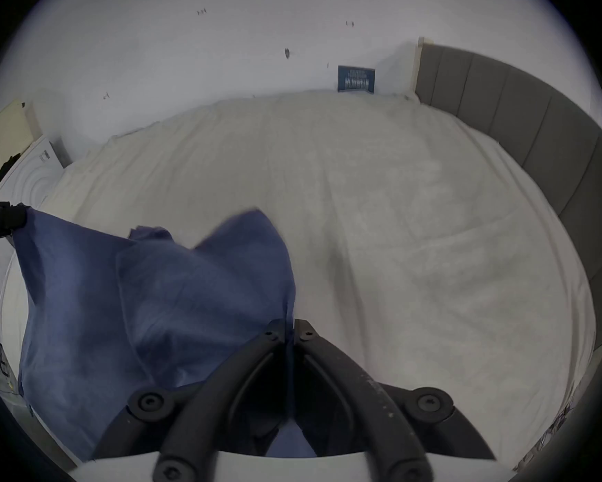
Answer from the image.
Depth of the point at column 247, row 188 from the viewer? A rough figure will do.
0.24 m

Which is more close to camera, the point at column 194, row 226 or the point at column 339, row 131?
The point at column 194, row 226

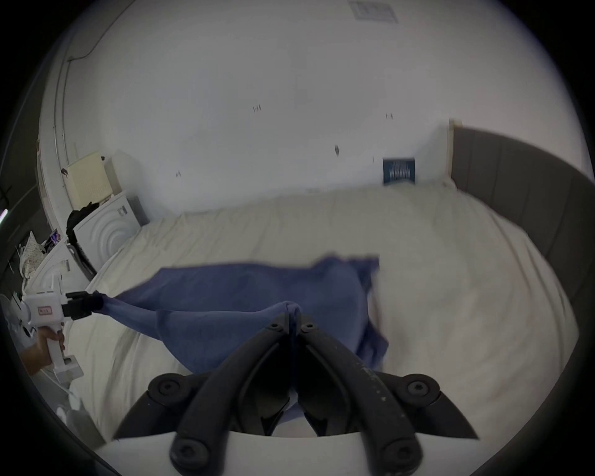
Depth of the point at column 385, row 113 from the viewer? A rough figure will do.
0.62 m

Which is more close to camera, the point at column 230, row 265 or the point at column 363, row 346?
The point at column 363, row 346

